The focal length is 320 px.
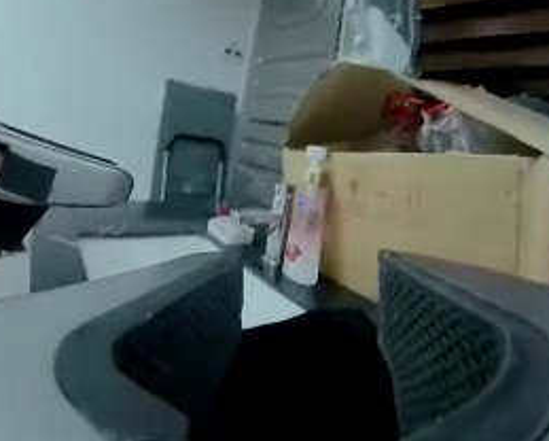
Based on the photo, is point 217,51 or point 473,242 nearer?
point 473,242

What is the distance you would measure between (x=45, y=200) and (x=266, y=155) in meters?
1.069

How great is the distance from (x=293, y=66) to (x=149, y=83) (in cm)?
162.3

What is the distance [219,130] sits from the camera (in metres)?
2.603

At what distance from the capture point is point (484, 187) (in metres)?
0.374

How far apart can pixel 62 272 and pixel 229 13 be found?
2.692 meters

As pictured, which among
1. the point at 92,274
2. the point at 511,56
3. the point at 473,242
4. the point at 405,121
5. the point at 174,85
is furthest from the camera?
the point at 174,85

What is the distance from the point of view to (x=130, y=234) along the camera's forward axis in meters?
0.735

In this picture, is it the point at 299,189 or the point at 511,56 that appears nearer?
the point at 299,189

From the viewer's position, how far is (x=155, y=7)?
203.7cm

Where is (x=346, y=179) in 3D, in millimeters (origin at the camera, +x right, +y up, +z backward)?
(128, 70, -568)

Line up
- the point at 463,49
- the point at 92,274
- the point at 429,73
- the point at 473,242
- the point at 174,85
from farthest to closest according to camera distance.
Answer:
the point at 174,85, the point at 429,73, the point at 463,49, the point at 92,274, the point at 473,242

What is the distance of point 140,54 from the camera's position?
2.094 meters

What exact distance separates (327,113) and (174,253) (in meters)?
0.467

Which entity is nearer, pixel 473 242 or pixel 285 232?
pixel 473 242

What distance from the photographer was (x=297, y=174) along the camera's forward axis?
0.675 metres

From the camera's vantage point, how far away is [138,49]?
206.9 centimetres

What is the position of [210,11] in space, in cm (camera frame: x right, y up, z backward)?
(-59.5, 172.1, -231.0)

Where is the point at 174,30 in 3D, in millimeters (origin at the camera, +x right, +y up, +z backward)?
(-839, 1435, -2185)

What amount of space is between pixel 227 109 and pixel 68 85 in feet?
4.118

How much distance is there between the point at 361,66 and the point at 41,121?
2.121 metres

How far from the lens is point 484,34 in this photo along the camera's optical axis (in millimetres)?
1495

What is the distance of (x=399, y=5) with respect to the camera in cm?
99.7
